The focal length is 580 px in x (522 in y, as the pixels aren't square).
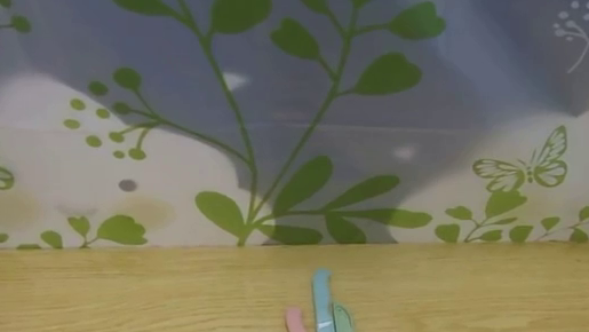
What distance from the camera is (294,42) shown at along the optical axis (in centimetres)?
52.7

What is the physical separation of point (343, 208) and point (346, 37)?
0.791 feet

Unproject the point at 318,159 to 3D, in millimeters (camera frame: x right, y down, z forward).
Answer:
(26, -7, 625)

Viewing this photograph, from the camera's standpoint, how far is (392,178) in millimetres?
645

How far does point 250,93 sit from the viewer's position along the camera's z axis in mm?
567

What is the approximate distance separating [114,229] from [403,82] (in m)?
0.381

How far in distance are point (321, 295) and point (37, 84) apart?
0.366 meters

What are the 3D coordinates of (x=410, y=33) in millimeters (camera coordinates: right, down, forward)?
(101, -126, 509)

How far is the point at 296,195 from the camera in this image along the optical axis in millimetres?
658

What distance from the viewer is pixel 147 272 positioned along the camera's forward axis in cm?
69.0

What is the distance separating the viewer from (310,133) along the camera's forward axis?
1.963 ft

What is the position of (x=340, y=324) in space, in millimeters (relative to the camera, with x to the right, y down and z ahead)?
(49, 189, 602)

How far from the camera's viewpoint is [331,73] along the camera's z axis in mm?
543

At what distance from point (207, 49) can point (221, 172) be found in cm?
15.3

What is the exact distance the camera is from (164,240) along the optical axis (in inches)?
28.11

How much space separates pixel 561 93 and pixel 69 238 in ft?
1.908

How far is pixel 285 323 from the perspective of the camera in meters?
0.606
